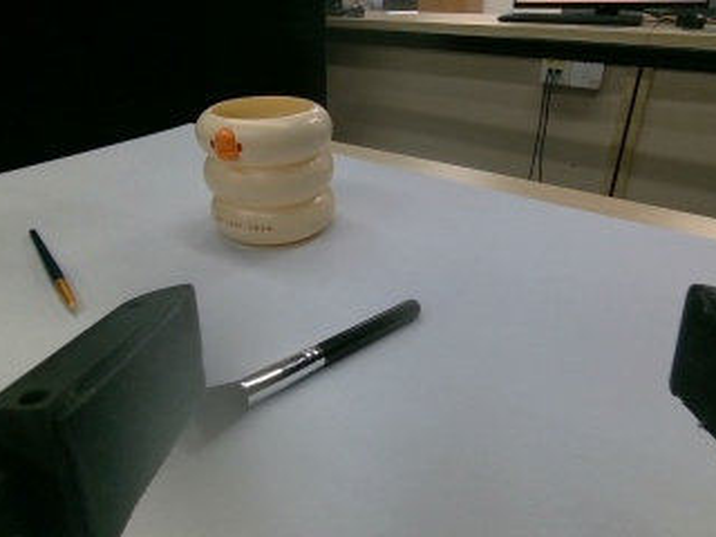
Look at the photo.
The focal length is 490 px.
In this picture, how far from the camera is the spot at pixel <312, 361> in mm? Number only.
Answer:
261
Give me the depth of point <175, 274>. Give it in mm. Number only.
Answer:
362
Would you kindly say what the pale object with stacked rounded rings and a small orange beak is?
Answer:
It looks like a cup or holder with a duck-like face.
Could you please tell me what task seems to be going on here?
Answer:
The gripper seems to be getting ready to pick up an item from the table, though the exact task isn't certain.
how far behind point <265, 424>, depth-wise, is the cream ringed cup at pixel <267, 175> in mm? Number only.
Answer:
122
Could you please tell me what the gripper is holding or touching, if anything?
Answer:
The gripper's jaws are open and don't appear to be holding anything.
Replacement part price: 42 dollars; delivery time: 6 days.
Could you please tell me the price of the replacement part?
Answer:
42 dollars
